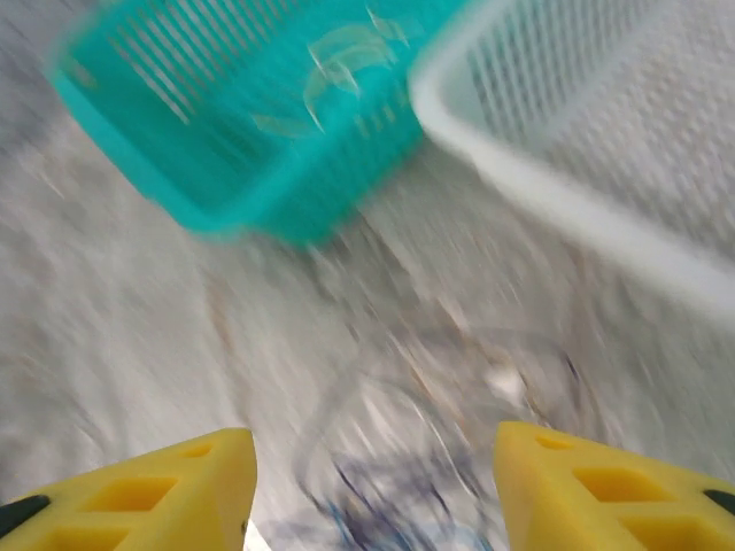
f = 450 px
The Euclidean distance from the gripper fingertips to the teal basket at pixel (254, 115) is 36 cm.
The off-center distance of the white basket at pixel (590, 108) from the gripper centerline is 15 cm right.
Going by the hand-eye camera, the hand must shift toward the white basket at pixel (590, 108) up.
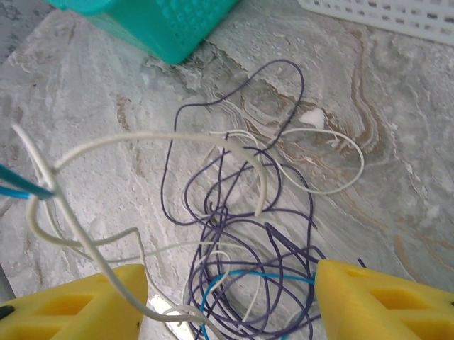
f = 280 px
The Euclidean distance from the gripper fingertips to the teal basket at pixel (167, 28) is 24 cm.
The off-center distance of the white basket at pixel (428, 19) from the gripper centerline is 14 cm right.
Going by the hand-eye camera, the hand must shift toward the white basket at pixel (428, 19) up.
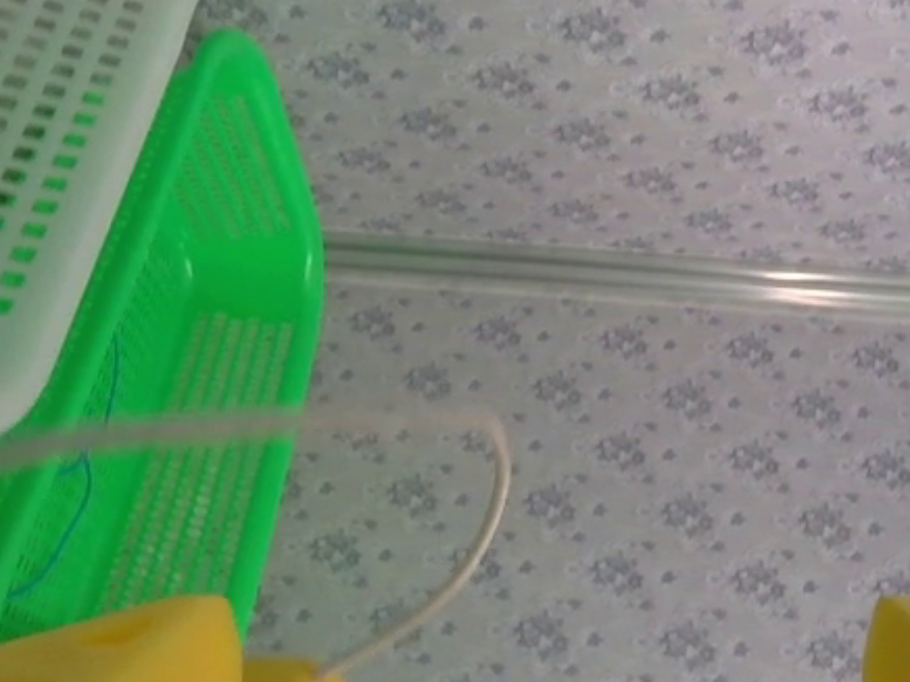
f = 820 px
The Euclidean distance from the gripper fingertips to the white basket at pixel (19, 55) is 34 cm.
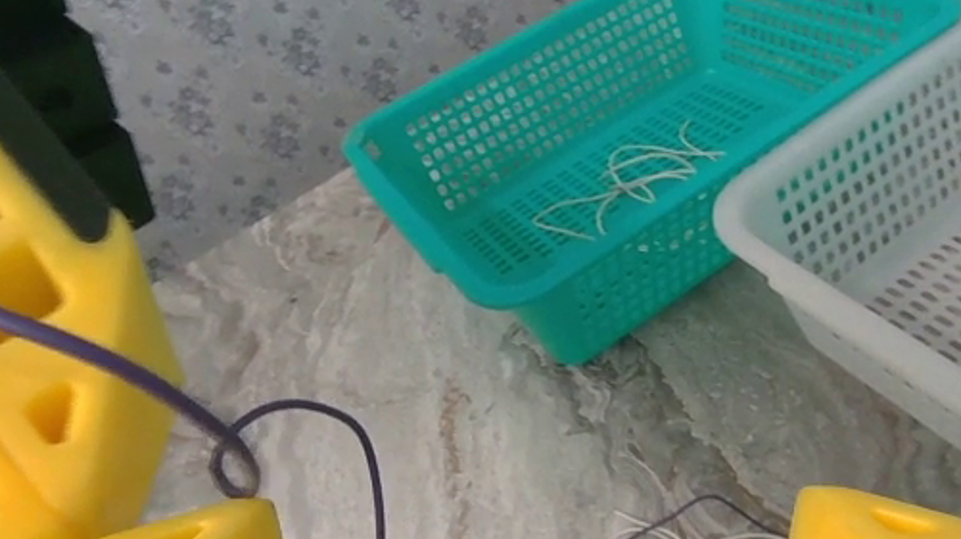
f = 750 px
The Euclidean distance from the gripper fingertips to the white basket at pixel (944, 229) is 44 cm.
